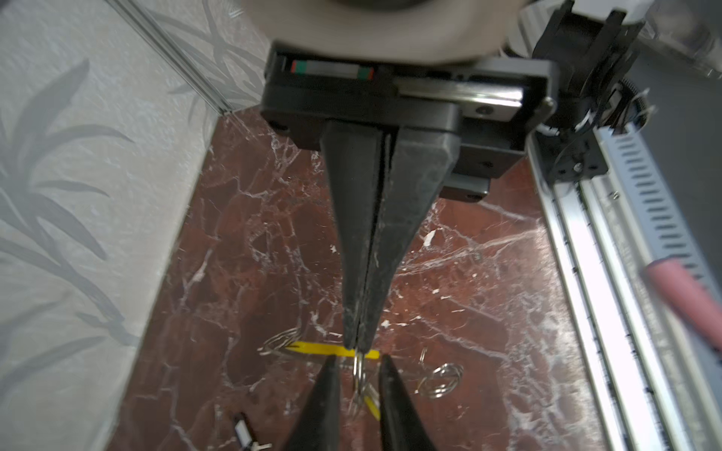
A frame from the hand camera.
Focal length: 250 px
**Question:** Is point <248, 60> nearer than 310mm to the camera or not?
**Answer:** no

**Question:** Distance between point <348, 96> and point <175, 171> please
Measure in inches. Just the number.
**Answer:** 28.0

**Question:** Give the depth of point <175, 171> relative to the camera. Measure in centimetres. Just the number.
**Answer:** 63.0

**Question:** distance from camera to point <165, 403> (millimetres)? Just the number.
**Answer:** 422

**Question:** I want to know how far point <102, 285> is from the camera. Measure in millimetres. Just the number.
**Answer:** 478

